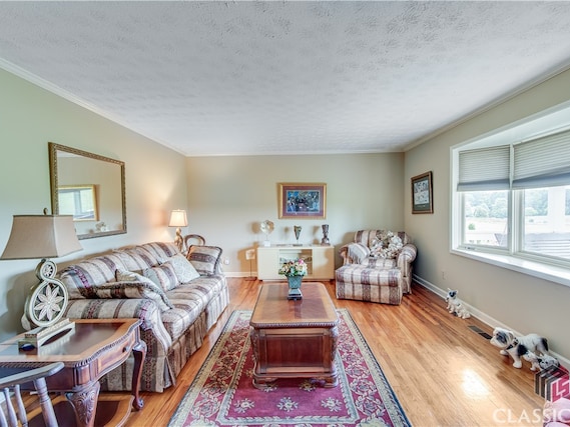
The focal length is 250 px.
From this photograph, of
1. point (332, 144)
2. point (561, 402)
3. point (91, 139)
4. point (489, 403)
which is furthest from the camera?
point (332, 144)

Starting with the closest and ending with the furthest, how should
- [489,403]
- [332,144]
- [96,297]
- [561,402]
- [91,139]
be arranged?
[561,402], [489,403], [96,297], [91,139], [332,144]

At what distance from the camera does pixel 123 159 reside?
316 centimetres

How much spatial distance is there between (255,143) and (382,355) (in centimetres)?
341

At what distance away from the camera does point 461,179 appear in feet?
10.5

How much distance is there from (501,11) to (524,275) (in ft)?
7.19

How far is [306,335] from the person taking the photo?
1844 mm

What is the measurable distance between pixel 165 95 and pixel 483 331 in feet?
13.2

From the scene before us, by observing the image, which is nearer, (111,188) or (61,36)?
(61,36)

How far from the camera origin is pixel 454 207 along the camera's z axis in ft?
10.6

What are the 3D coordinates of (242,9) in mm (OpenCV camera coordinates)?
(-224, -1114, 1353)

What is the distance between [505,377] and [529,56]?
2.41 m

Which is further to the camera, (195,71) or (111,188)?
(111,188)

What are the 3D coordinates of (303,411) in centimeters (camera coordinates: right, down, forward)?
(12, 130, 160)

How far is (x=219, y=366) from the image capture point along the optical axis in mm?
2130

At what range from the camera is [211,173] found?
490 cm

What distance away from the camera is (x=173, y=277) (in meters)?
2.83

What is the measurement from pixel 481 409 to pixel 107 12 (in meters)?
3.27

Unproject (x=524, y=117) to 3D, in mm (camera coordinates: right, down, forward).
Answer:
(2198, -880, 2142)

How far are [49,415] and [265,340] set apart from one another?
1.16 m

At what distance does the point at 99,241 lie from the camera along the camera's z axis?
2.74 meters

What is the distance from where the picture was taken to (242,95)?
2369mm

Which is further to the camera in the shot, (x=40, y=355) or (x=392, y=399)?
(x=392, y=399)
